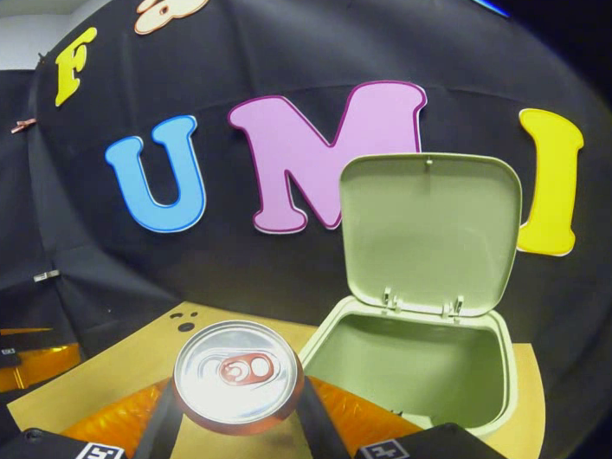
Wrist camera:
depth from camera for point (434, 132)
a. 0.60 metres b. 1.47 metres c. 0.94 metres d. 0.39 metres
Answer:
d. 0.39 metres
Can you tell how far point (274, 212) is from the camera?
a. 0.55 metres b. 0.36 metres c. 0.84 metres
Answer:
a. 0.55 metres
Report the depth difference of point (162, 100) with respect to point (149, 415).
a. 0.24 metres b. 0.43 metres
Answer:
b. 0.43 metres
